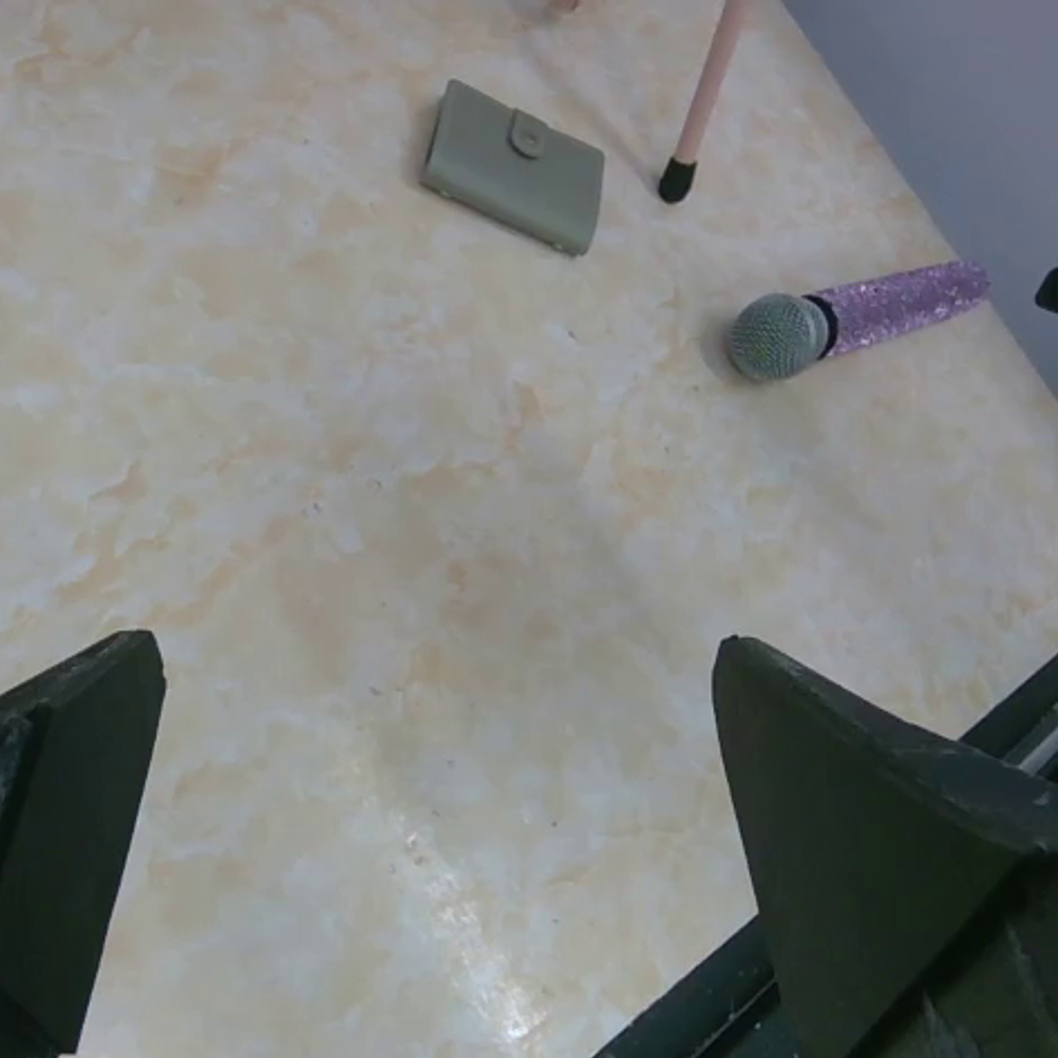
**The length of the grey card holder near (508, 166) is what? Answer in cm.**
10.4

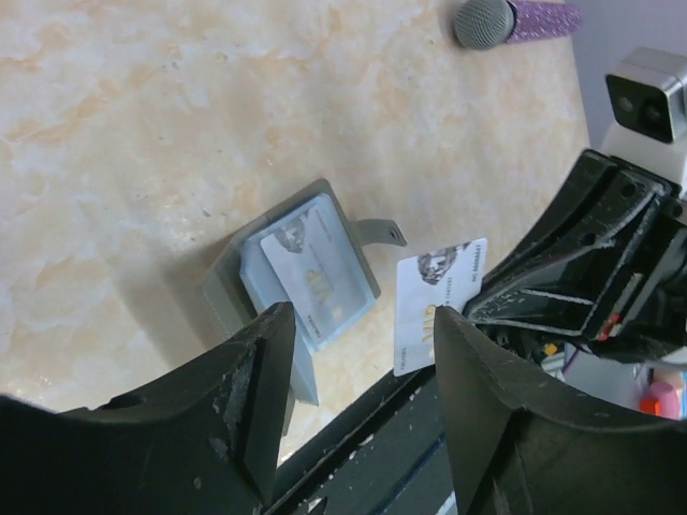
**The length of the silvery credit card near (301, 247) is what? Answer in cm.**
8.3

